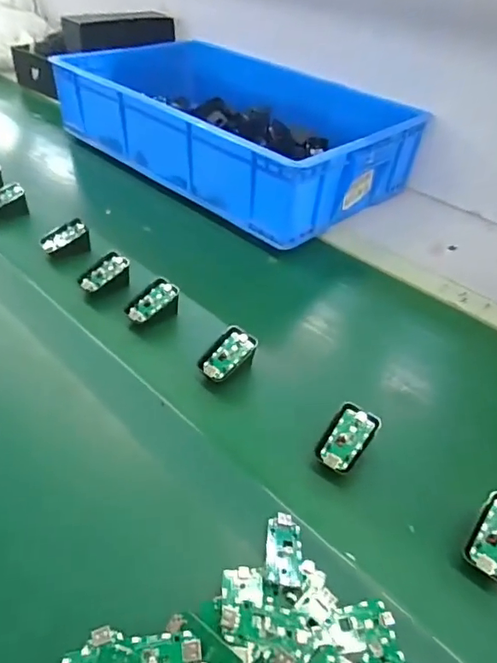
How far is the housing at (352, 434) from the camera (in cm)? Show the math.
Endpoints: (364, 410), (327, 468)
True span ≈ 6.9 cm
Span in the image = √((364 - 327)² + (468 - 410)²) = 69 px
Focal length ≈ 490 px
Depth = focal length · true span / span in the image = 490 · 6.9 / 69 = 49.0 cm
